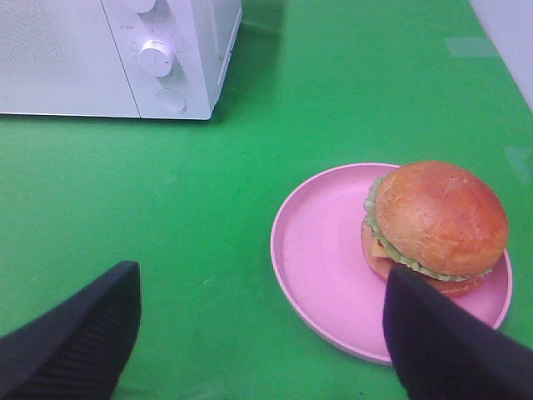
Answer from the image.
Query: how far is the burger seen at [435, 220] away from the gripper tips
Report lengths in cm. Roughly is fine.
Result: 23 cm.
Query: How much space is there between your fingertips and the plate seen at [321, 257]? Report lengths in cm. Roughly is fine.
Result: 28 cm.
